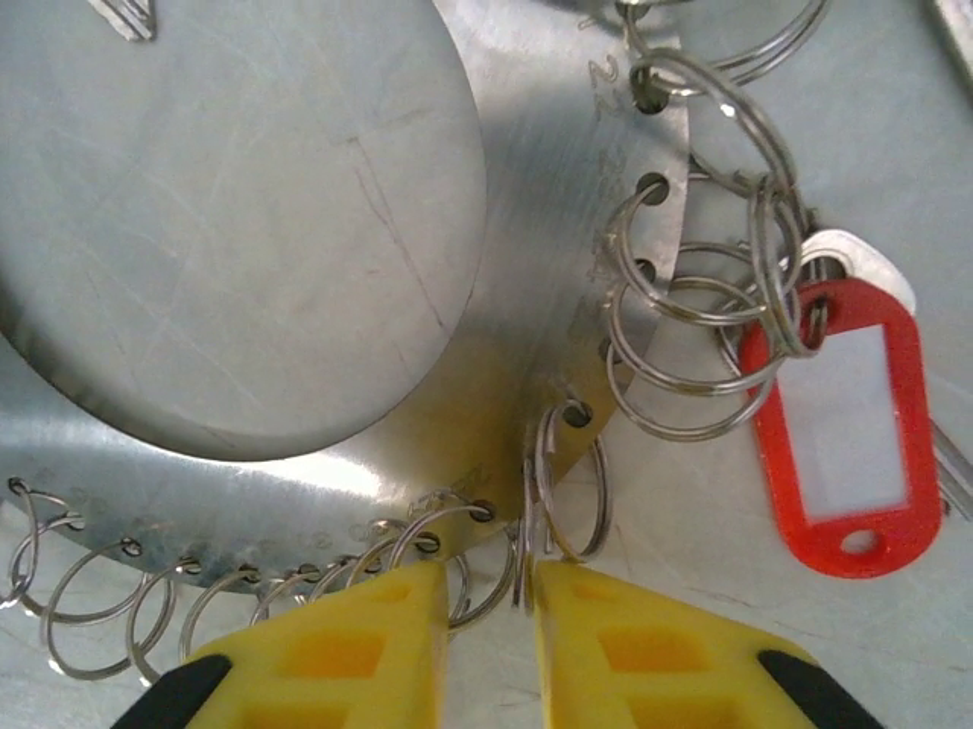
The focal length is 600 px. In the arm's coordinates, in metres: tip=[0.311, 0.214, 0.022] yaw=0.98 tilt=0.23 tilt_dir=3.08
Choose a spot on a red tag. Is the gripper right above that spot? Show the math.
Red tag: at (844, 433)
Going straight down, the gripper lands at: (495, 553)
Gap right in the picture ≈ 0.053 m
Gap up in the picture ≈ 0.023 m
Picture right, in the arm's axes = (cos(yaw), sin(yaw)) = (cos(0.98), sin(0.98)) = (0.557, 0.830)
Picture up, in the arm's axes = (-sin(yaw), cos(yaw)) = (-0.830, 0.557)
Move = gap right × picture right + gap up × picture up = 0.053 × (0.557, 0.830) + 0.023 × (-0.830, 0.557) = (0.010, 0.057) m
New position = tip + move = (0.311, 0.214) + (0.010, 0.057) = (0.321, 0.271) m
Distance to move = √(0.010² + 0.057²) = 0.058 m
Lined up (within 0.02 m)? 0.058 ≥ 0.02, so no
